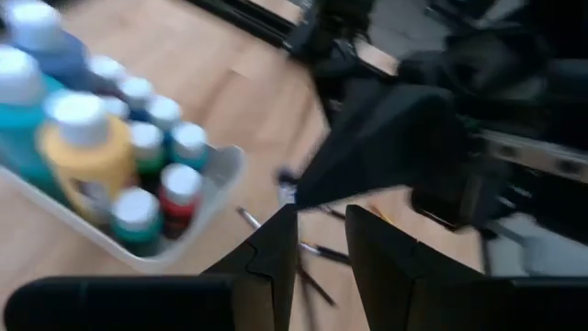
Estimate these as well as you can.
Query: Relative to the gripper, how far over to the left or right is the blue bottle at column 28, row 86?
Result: Left by 0.173 m
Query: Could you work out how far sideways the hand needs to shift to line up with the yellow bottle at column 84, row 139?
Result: Left by 0.137 m
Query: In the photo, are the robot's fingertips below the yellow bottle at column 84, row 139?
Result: Yep
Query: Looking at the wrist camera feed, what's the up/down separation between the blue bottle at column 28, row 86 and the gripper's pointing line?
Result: Up by 0.041 m
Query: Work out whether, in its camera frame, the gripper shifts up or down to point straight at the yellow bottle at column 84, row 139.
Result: Up
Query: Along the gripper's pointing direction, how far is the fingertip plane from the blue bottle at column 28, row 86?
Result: 0.087 m
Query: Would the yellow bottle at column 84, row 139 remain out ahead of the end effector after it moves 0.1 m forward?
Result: Nope
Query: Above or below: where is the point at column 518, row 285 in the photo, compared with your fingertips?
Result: Below
